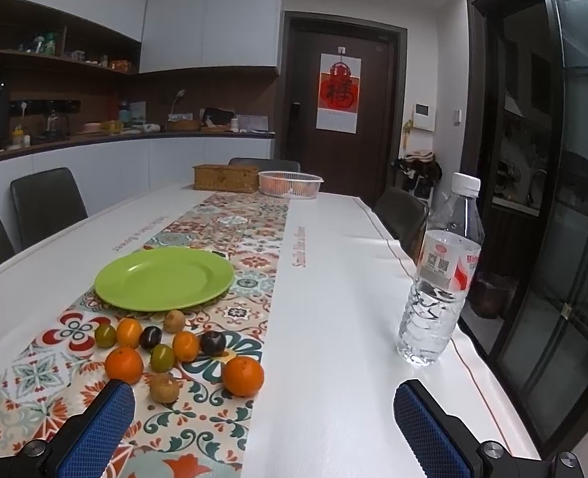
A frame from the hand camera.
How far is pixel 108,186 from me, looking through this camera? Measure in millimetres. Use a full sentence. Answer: From where the picture was taken, pixel 108,186 is about 1592 millimetres away.
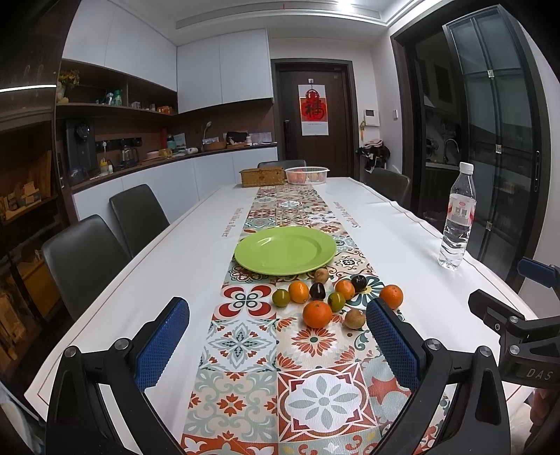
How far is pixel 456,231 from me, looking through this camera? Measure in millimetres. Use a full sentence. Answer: From where the picture was taken, pixel 456,231 is about 314 millimetres away.
